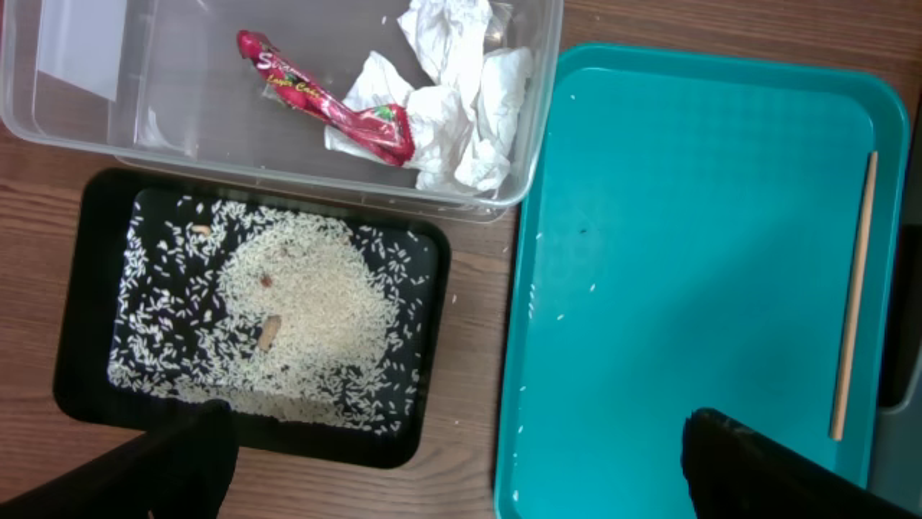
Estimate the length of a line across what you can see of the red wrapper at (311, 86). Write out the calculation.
Physical size ~ 13.5 cm
Edges: (237, 43), (414, 146)
Size in pixels = sqrt((414 - 237)**2 + (146 - 43)**2) = 205 px
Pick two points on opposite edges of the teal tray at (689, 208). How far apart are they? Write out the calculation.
Physical size ~ 30.4 cm
Edges: (515, 276), (885, 317)
Size in pixels = sqrt((885 - 515)**2 + (317 - 276)**2) = 372 px
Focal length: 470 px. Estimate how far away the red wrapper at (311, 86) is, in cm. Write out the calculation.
Distance = focal length * physical size / size in pixels = 470 * 13.5 / 205 = 31.0 cm
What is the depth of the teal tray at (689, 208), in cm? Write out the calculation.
Distance = focal length * physical size / size in pixels = 470 * 30.4 / 372 = 38.4 cm
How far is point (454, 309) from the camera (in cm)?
38.3
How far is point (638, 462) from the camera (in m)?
0.39
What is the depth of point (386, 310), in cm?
37.8
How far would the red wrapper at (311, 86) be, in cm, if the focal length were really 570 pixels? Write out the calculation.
Distance = focal length * physical size / size in pixels = 570 * 13.5 / 205 = 37.5 cm
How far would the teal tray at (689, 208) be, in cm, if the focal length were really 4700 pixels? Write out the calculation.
Distance = focal length * physical size / size in pixels = 4700 * 30.4 / 372 = 384.1 cm
